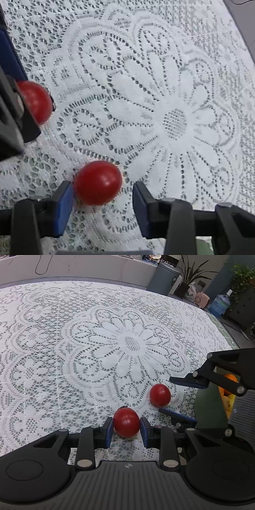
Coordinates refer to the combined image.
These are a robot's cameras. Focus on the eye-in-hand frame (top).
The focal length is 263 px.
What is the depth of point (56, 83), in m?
0.193
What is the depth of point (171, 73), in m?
0.267
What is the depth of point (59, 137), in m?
0.184
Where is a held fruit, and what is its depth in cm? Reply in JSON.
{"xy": [36, 101], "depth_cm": 14.4}
